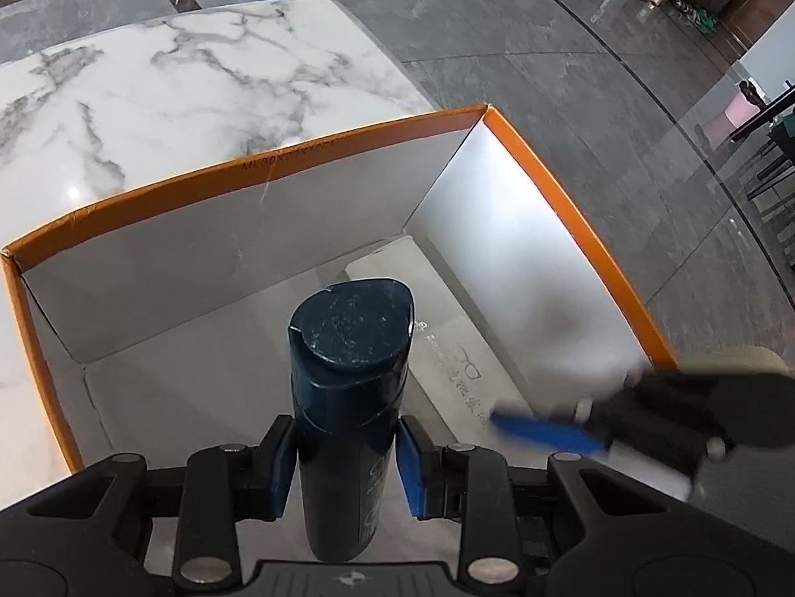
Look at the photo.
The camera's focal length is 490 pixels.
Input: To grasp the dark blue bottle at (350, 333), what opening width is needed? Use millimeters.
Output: 25 millimeters
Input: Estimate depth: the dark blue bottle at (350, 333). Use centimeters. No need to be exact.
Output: 10 centimeters
